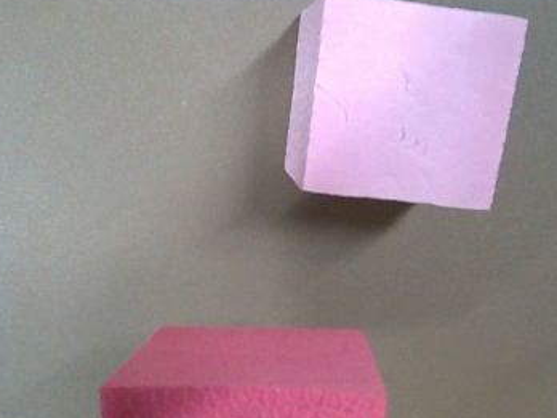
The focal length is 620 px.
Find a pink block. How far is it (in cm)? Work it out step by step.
Position in the image: (404, 84)
Edge pixels: (387, 198), (416, 3)
Span in the image = √((416 − 387)² + (198 − 3)²) = 197 px
Real span ≈ 5.8 cm
Distance from the camera = focal length × real span / span in the image = 620 × 5.8 / 197 = 18.3 cm
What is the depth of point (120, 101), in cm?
23.7
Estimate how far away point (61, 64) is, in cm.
23.1
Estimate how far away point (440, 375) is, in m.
0.288
